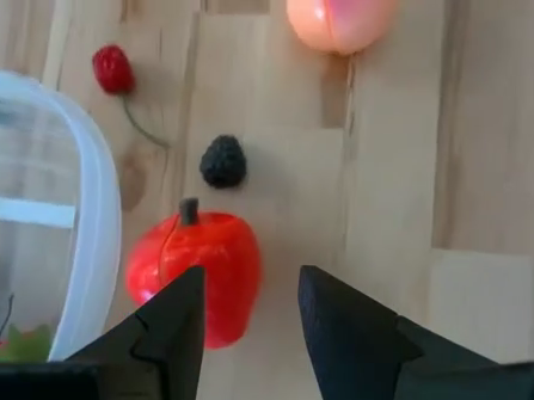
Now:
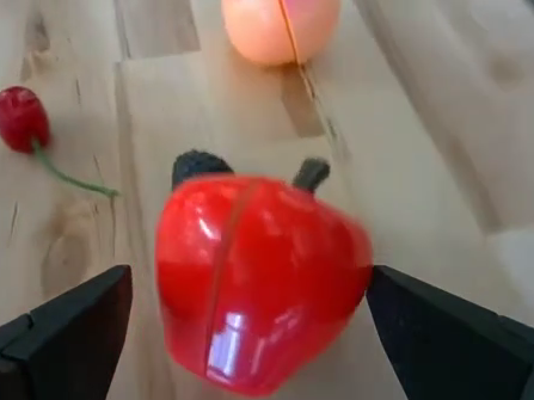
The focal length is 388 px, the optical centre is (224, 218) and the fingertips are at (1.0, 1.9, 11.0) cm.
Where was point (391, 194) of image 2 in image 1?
[373, 197]
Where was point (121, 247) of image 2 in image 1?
[166, 186]
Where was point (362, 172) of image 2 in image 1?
[359, 172]
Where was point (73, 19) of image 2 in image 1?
out of view
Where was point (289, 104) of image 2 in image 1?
[326, 91]
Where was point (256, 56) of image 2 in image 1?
[306, 40]
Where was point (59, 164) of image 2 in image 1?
[136, 112]
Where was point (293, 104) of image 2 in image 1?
[329, 91]
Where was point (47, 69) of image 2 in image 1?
[140, 12]
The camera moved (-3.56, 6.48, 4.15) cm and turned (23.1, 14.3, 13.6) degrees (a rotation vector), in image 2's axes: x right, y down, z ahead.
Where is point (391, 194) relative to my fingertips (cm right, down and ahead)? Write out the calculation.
Match in image 1: (373, 197)
Lens distortion: small
Without the rotation = (373, 197) rotated by (-23.1, -14.3, -13.6) degrees = (283, 331)
Parallax in y = 331 − 194 = 137 px
Pixels from centre = 331 − 218 = 113 px
Depth = (focal length × move down − pixels from centre × move ahead) ÷ parallax = (388 × 6.48 − 113 × 4.15) ÷ 137 = (2514.24 − 468.95) ÷ 137 = 2045.29 ÷ 137 = 14.9 cm
Right of the camera = (x − centre x) × depth ÷ focal length = (391 − 224) × 14.9 ÷ 388 = 6.4 cm
Down from the camera = (y − centre y) × depth ÷ focal length = (194 − 218) × 14.9 ÷ 388 = -0.9 cm
From the fingertips = (right, down, depth) − fingertips = (6.4, -0.9, 14.9) − (1.0, 1.9, 11.0) = (5.4, -2.8, 3.9) cm
If I closed now, would that point be between the fingertips? no
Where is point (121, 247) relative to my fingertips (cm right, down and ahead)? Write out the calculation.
Match in image 1: (166, 186)
Lens distortion: small
Without the rotation = (166, 186) rotated by (-23.1, -14.3, -13.6) degrees = (67, 380)
Parallax in y = 380 − 247 = 133 px
Pixels from centre = 380 − 218 = 162 px
Depth = (focal length × move down − pixels from centre × move ahead) ÷ parallax = (388 × 6.48 − 162 × 4.15) ÷ 133 = (2514.24 − 672.3) ÷ 133 = 1841.94 ÷ 133 = 13.8 cm
Right of the camera = (x − centre x) × depth ÷ focal length = (121 − 224) × 13.8 ÷ 388 = -3.7 cm
Down from the camera = (y − centre y) × depth ÷ focal length = (247 − 218) × 13.8 ÷ 388 = 1.0 cm
From the fingertips = (right, down, depth) − fingertips = (-3.7, 1.0, 13.8) − (1.0, 1.9, 11.0) = (-4.7, -0.9, 2.8) cm
If I closed now, would that point be between the fingertips? no
